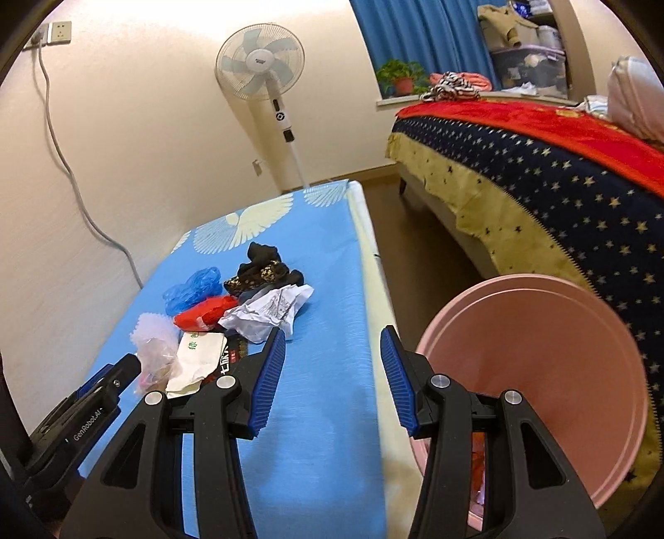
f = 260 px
Estimate the camera's range to the crumpled paper @ (266,311). Give it in centimetres.

That's 24.9 centimetres.

From this vantage point, how far off is the pink bin @ (540,373) in centimetres?

23.1 centimetres from the camera.

Does the standing fan @ (259,62) or the star-patterned cover @ (540,174) sit farther from the camera?

The standing fan.

How far is the point at (349,335) from where the picture was taken in centimetres?

Its depth is about 20.5 centimetres.

depth of the point at (184,371)
Give it in centimetres.

It's 21.5 centimetres away.

